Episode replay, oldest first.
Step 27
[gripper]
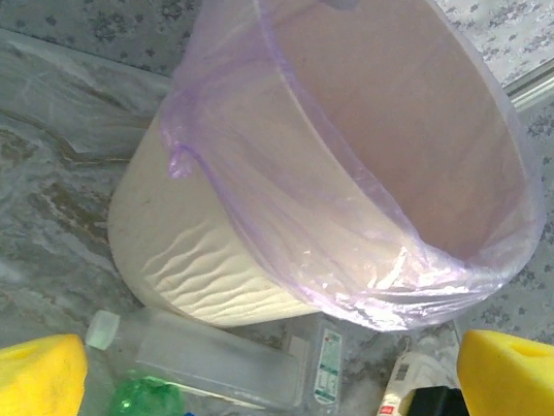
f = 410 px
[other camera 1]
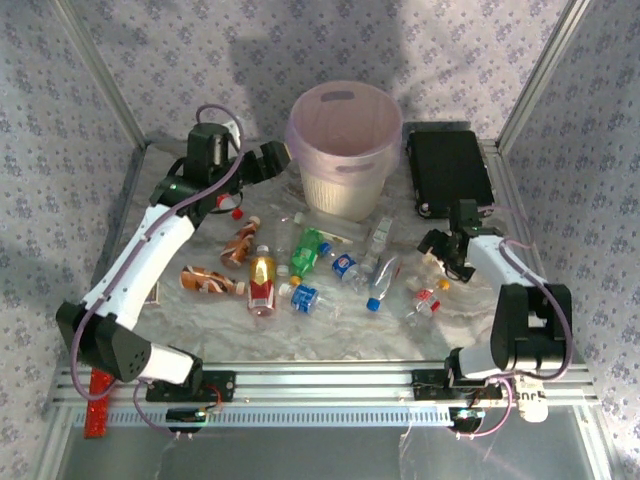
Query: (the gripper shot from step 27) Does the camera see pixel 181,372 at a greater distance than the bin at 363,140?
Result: Nope
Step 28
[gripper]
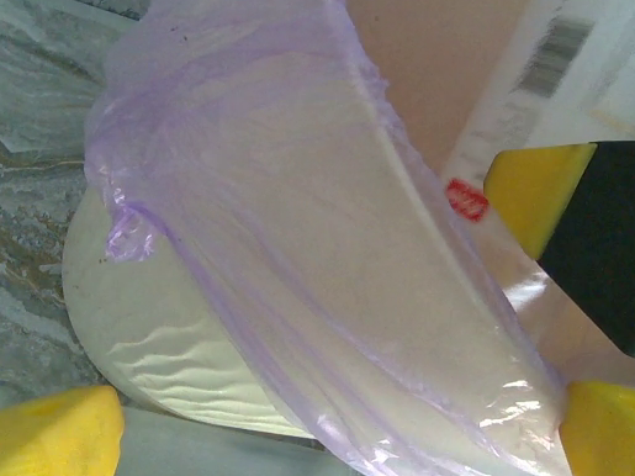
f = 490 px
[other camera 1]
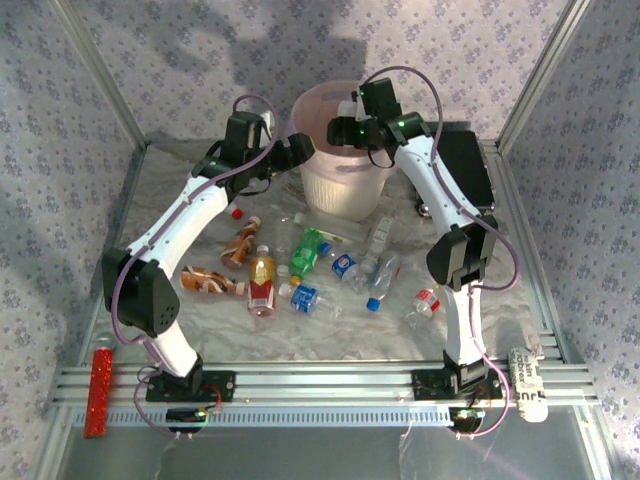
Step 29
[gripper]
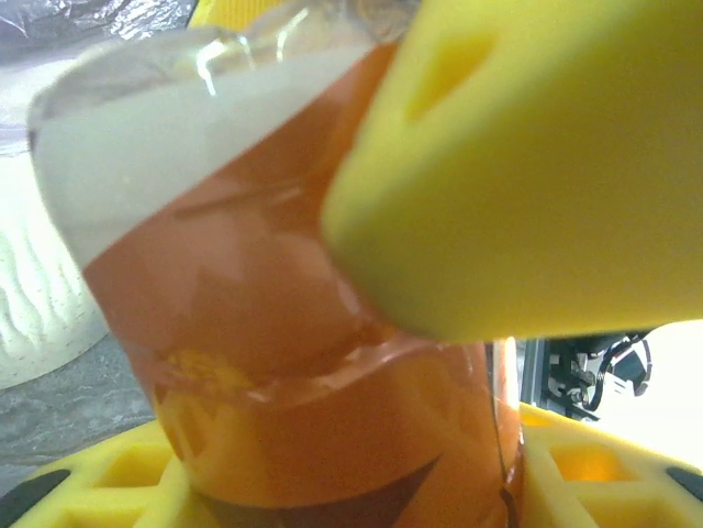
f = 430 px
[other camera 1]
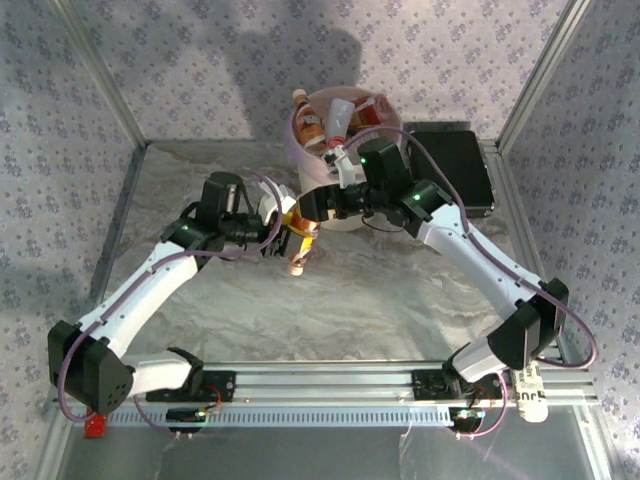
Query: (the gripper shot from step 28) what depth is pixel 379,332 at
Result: 3.7 in
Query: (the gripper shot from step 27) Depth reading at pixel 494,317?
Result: 29.5 in
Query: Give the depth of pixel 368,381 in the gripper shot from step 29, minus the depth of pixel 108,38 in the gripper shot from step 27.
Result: -16.5 in
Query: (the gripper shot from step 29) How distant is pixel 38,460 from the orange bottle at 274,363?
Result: 12.4 in
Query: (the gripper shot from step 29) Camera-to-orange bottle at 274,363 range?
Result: 2.3 in
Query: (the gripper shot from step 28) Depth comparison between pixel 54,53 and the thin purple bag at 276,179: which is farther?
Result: Pixel 54,53
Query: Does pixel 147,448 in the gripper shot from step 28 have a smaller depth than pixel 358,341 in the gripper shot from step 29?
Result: Nope
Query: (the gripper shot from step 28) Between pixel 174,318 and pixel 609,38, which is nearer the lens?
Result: Pixel 609,38
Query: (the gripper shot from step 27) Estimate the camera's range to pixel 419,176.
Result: 15.4 in
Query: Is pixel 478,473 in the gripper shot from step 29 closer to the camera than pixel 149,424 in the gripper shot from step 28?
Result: Yep
